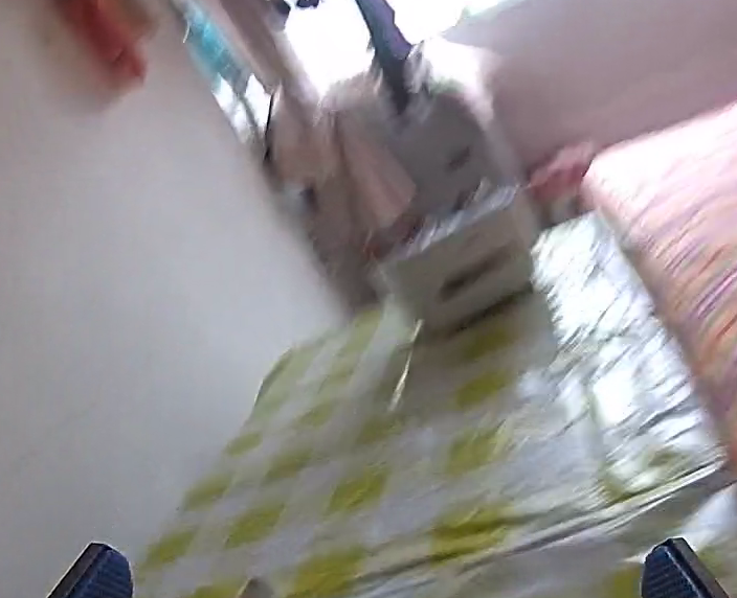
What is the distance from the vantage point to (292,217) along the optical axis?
186.8 centimetres

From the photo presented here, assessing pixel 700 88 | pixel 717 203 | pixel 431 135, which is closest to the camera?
pixel 717 203

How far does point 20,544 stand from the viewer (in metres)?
0.680

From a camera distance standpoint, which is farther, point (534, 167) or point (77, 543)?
point (534, 167)

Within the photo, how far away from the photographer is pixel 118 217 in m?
1.146

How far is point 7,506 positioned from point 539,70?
98.43 inches

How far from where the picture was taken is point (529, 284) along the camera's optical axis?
2.693 feet

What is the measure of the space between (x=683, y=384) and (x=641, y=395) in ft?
0.107

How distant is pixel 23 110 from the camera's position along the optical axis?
100.1cm

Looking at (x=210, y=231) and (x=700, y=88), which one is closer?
(x=210, y=231)

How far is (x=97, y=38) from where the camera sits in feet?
4.042

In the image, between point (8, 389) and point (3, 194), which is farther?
point (3, 194)

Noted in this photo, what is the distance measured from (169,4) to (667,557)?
1.879 meters

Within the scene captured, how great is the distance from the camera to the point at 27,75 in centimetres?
103.9

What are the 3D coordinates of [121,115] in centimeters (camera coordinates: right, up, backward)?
(-52.7, 40.5, -127.9)

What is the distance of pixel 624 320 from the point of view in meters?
0.567

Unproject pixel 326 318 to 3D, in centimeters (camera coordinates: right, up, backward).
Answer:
(-11.7, -5.3, -178.6)

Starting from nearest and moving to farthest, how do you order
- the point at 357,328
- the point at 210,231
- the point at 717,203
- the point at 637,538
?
the point at 637,538 → the point at 717,203 → the point at 357,328 → the point at 210,231

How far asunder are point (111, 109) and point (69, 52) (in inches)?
6.30

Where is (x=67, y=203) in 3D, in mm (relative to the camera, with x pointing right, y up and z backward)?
(-522, 178, -1031)

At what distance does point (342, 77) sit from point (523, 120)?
84.3 centimetres

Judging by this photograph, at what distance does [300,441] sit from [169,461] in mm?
407

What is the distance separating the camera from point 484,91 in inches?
86.40
